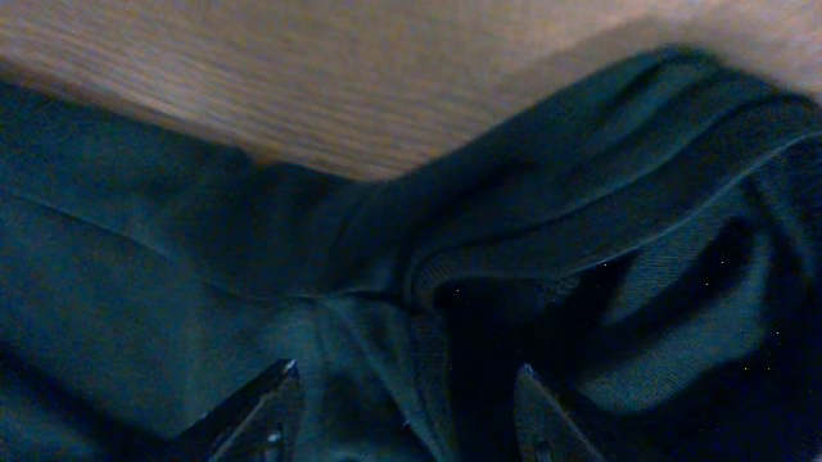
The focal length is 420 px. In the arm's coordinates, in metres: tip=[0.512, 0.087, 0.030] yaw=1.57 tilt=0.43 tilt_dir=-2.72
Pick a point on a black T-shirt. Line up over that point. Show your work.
Black T-shirt: at (424, 257)
Spot straight below the gripper: (428, 336)
Gap right in the picture ≈ 0.001 m
Gap up in the picture ≈ 0.026 m
Picture right, in the arm's axes = (cos(yaw), sin(yaw)) = (cos(1.57), sin(1.57)) = (0.001, 1.000)
Picture up, in the arm's axes = (-sin(yaw), cos(yaw)) = (-1.000, 0.001)
Move = gap right × picture right + gap up × picture up = 0.001 × (0.001, 1.000) + 0.026 × (-1.000, 0.001) = (-0.026, 0.001) m
Target = tip + move = (0.512, 0.087) + (-0.026, 0.001) = (0.486, 0.088) m
Length of the move = √((-0.026)² + 0.001²) = 0.026 m
Lined up to begin with (within 0.02 m)? 0.026 ≥ 0.02, so no
